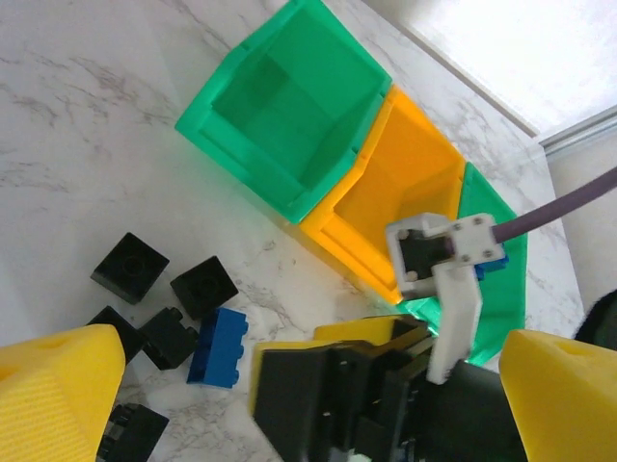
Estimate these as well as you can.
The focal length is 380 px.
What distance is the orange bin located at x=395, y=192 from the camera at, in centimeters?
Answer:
Its depth is about 44.6 centimeters.
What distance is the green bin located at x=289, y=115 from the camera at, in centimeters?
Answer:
Its depth is about 38.3 centimeters.
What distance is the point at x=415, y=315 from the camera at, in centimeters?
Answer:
Its depth is about 35.1 centimeters.
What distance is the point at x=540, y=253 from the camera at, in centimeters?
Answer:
Its depth is about 63.7 centimeters.
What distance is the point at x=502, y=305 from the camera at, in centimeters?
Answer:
Its depth is about 40.0 centimeters.
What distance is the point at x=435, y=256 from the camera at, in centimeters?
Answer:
Its depth is about 17.0 centimeters.
